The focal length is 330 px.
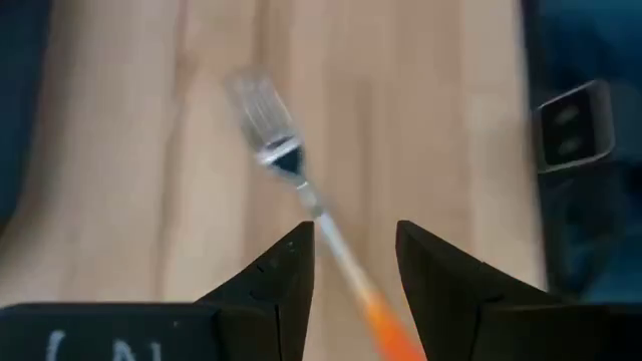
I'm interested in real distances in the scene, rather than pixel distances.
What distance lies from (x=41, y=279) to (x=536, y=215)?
29.1cm

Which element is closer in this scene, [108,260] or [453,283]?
[453,283]

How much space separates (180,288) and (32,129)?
12.3 cm

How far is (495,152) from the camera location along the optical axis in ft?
0.697

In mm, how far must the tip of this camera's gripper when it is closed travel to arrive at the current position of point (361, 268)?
87

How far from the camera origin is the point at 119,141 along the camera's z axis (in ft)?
0.611

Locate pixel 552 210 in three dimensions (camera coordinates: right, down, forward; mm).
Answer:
(143, 16, 201)

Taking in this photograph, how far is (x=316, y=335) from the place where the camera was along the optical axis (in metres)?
0.181

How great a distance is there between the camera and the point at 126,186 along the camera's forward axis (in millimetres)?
183

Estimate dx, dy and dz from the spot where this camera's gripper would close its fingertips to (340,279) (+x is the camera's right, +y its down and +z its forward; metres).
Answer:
(0.000, 0.036, 0.079)

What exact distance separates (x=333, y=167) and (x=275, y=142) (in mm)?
38

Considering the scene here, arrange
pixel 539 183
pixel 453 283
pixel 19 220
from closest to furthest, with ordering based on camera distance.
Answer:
1. pixel 453 283
2. pixel 19 220
3. pixel 539 183

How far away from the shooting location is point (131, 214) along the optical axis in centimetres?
18.1

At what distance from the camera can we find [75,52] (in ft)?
0.630

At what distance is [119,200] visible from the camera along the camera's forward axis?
0.181m

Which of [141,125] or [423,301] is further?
[141,125]

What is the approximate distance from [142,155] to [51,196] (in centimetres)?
5.2

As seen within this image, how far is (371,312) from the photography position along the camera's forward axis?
187 mm

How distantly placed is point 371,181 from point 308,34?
104 millimetres

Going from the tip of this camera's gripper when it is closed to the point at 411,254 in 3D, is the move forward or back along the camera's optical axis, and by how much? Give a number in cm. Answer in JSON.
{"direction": "back", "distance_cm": 2.3}

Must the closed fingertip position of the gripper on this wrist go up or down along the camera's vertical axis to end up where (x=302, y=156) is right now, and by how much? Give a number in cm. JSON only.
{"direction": "up", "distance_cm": 3.6}

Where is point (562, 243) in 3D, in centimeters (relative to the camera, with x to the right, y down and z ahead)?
(14.5, 3.6, 19.5)

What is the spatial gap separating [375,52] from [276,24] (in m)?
0.067

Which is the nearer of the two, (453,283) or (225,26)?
(453,283)

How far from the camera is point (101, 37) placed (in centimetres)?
19.5

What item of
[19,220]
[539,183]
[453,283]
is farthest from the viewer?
[539,183]

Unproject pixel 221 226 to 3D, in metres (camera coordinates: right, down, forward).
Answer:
(-0.059, 0.024, 0.185)
